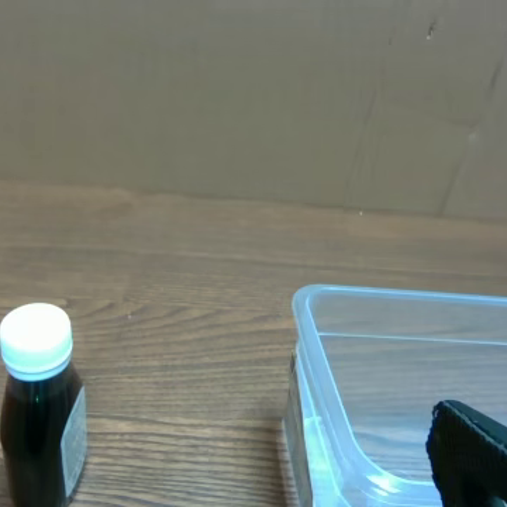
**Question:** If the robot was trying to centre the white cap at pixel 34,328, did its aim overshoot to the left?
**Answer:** no

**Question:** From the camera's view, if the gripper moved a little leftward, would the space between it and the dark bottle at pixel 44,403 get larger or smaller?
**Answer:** smaller

